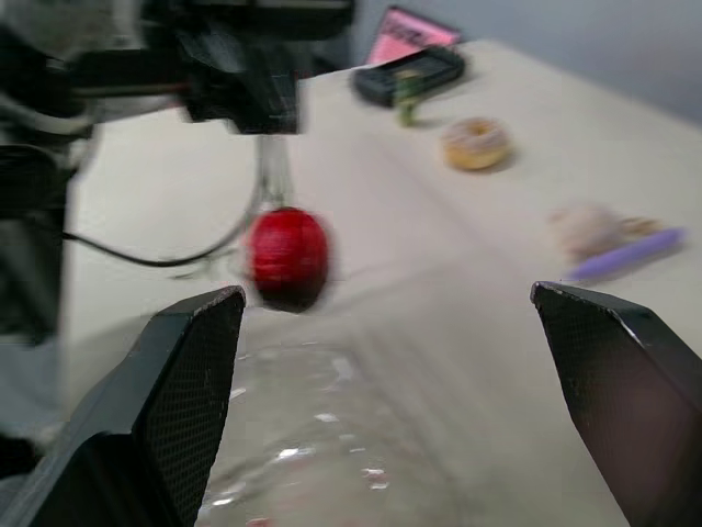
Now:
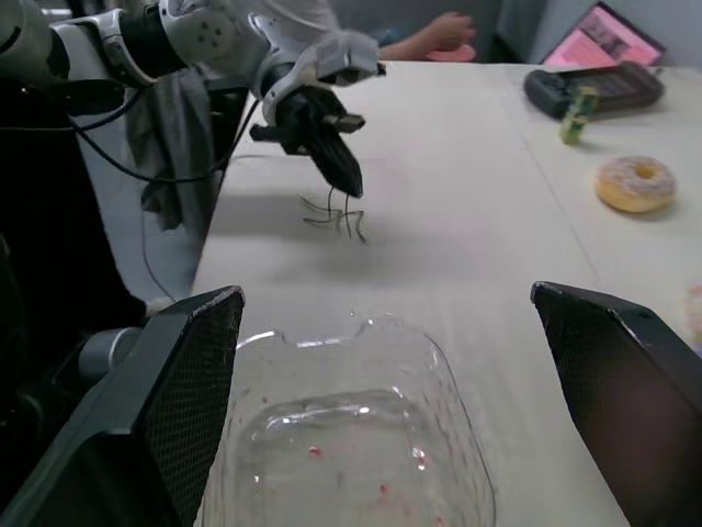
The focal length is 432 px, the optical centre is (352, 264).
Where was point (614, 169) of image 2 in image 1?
[452, 135]
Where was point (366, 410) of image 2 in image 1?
[303, 449]
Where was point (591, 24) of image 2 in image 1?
[392, 25]
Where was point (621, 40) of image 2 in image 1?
[420, 31]
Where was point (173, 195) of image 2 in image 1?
[28, 308]
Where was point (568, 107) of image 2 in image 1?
[394, 94]
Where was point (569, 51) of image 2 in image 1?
[381, 51]
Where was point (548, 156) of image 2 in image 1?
[394, 142]
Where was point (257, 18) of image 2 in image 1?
moved
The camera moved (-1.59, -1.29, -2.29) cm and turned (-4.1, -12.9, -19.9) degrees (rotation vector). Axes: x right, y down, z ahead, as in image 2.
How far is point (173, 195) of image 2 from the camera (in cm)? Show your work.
Same point in image 1: (28, 308)
Lens distortion: small
Without the rotation = (28, 308) rotated by (4.1, 12.9, 19.9) degrees = (166, 190)
Parallax in x = 166 - 173 = -7 px, too small to triangulate
Depth by eye ≈ 121.0 cm
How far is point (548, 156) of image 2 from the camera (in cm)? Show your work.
Same point in image 1: (394, 142)
Lens distortion: small
Without the rotation = (394, 142) rotated by (4.1, 12.9, 19.9) degrees = (545, 141)
Parallax in y = 141 - 156 = -15 px
Pixels from centre = 141 - 264 = -123 px
Depth = (focal length × move down - pixels from centre × move ahead) / parallax = (432 × (-1.29) - (-123) × (-2.29)) / (-15) = (-557.28 - 281.67) / (-15) = -838.95 / (-15) = 55.9 cm
